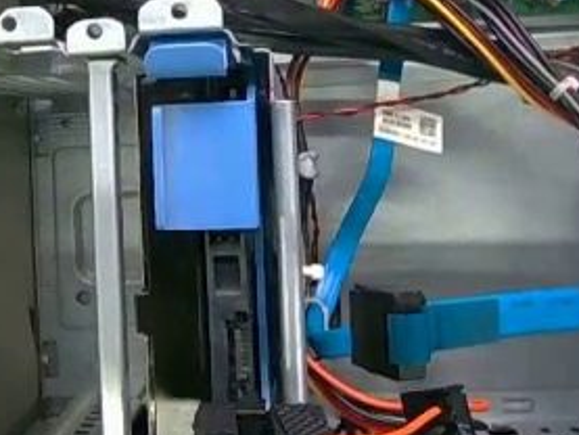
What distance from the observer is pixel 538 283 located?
336 mm

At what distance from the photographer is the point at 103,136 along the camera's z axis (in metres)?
0.173

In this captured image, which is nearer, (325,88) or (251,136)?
(251,136)

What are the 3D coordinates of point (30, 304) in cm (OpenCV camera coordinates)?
(-9.9, 3.3, 31.4)

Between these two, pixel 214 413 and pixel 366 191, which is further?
pixel 366 191

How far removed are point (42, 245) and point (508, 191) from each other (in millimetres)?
184

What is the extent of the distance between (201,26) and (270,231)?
4.8 cm

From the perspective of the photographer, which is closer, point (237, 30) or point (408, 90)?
point (237, 30)

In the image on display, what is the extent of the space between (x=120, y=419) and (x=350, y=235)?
113 mm

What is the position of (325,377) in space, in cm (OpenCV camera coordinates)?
(0.9, 4.2, 22.8)

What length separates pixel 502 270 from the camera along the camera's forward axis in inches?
13.19

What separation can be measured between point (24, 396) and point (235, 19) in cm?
15.6

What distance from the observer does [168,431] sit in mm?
182

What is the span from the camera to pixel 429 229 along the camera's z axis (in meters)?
0.334

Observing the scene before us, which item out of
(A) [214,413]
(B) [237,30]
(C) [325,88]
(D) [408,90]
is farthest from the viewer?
(C) [325,88]

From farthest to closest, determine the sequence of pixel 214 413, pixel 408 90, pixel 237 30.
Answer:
pixel 408 90
pixel 237 30
pixel 214 413

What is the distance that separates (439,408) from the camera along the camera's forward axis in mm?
189

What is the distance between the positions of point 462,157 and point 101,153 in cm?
19.2

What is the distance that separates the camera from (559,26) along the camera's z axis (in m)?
0.311

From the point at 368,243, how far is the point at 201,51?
0.595 feet

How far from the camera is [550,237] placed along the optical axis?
334 millimetres

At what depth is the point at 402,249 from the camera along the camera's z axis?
1.098 feet

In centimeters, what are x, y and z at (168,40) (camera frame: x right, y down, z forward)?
(-2.5, -3.7, 16.8)
